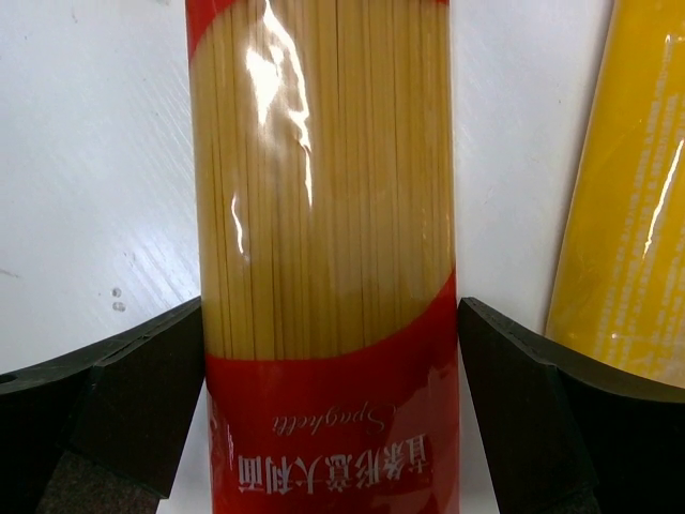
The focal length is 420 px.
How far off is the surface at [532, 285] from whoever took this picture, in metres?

The camera is 0.151 m from the surface at [532, 285].

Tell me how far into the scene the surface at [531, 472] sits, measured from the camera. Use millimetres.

89 mm.

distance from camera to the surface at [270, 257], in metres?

That's 0.119 m.

